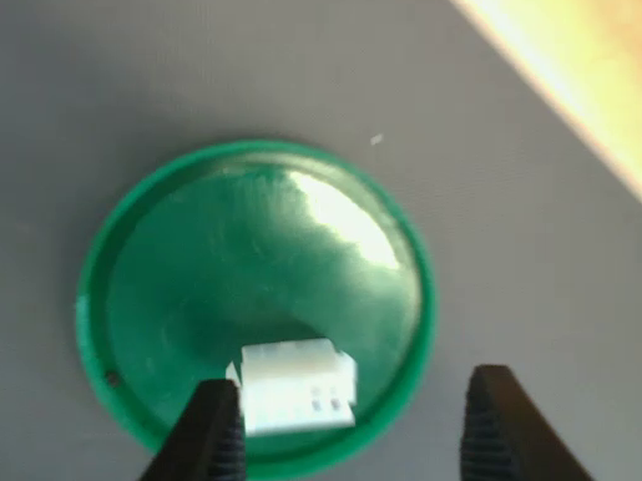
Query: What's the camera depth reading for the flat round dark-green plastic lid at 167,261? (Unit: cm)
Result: 17.4
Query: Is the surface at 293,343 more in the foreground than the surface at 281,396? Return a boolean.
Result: False
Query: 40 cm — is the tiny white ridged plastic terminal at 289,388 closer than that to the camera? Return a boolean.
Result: True
